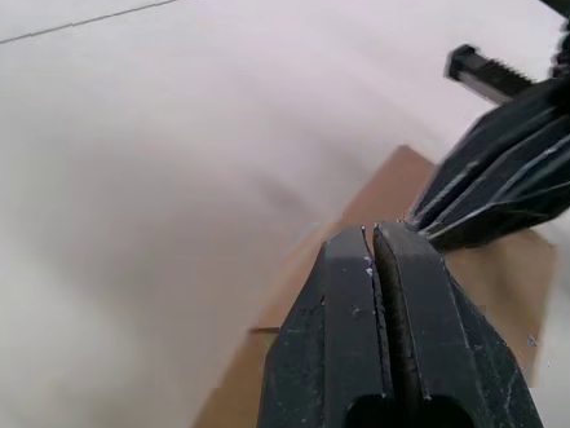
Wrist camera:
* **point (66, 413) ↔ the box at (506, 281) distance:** 13.1 centimeters
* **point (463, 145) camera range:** 13.3 centimeters
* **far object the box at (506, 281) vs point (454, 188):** the box at (506, 281)
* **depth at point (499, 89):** 16.7 centimeters
